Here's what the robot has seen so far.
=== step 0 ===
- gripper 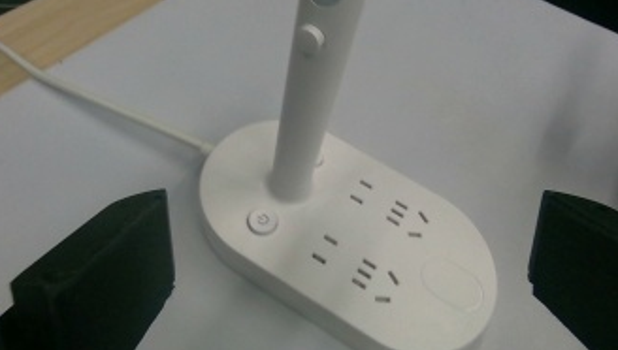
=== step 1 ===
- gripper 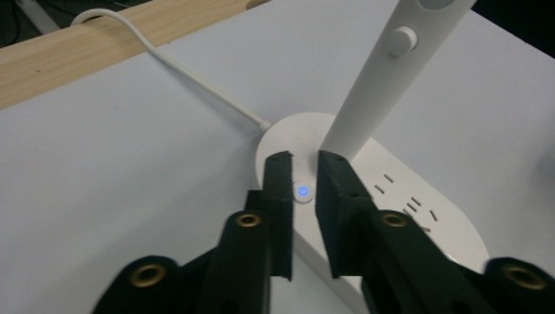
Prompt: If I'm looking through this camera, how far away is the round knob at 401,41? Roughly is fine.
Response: around 0.10 meters

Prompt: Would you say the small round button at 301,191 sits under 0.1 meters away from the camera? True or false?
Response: false

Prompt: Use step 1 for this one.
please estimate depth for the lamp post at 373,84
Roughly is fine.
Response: around 0.12 meters

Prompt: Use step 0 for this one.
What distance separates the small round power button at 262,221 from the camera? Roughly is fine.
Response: around 0.22 meters

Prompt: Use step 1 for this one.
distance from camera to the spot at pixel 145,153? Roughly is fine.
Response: around 0.22 meters

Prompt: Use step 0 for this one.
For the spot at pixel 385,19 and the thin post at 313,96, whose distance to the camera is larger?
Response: the spot at pixel 385,19

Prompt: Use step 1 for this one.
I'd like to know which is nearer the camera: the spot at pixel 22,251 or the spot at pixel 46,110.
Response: the spot at pixel 22,251

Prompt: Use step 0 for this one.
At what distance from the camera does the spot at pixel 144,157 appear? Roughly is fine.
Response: around 0.27 meters

